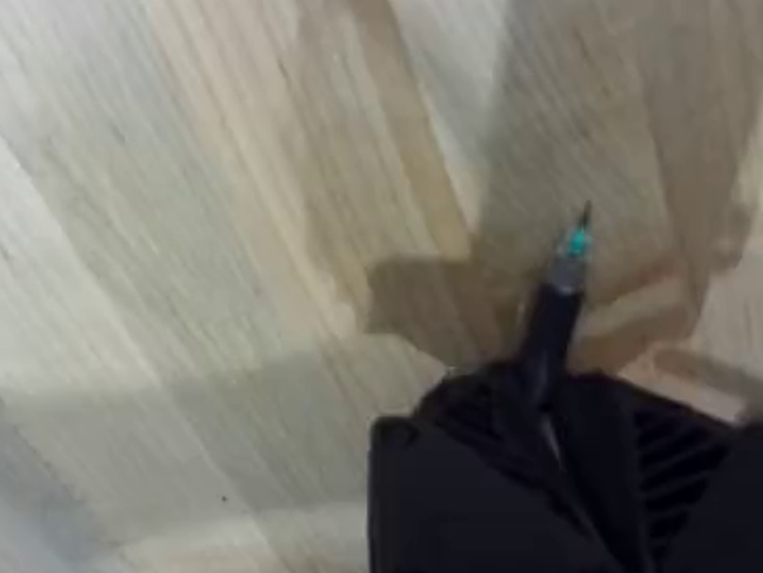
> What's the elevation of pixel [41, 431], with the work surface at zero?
approximately 0.0 cm
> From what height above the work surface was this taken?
approximately 16.5 cm
